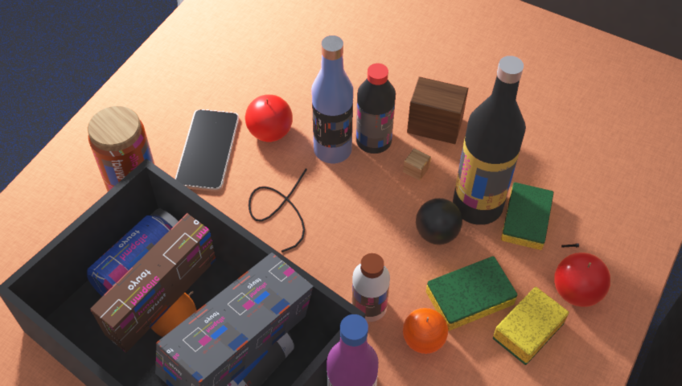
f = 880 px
Query: Tell me which of the box at x=154, y=283 and the block at x=417, y=164 sits nearer to the lens.
A. the block
B. the box
Result: B
Query: How far into the scene is the sponge at x=471, y=293, counting from the camera?
A. 1.19 m
B. 0.77 m
Result: A
Query: What is the distance between the camera and pixel x=193, y=75?
A. 0.80 m
B. 1.45 m
Result: B
